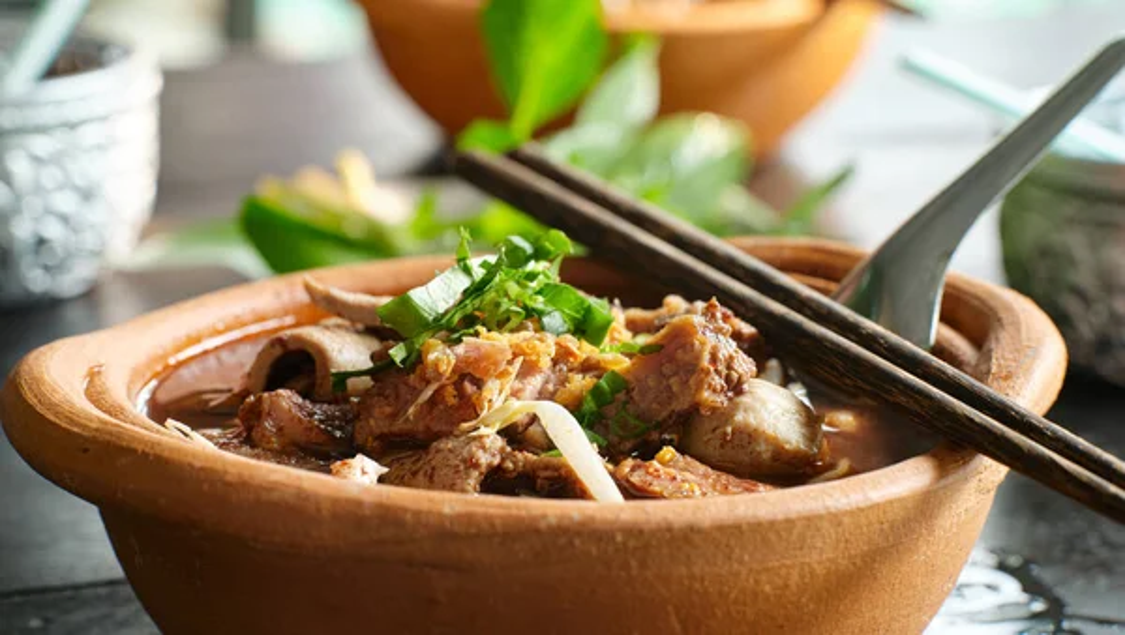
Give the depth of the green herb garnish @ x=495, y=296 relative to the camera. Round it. 40 centimetres
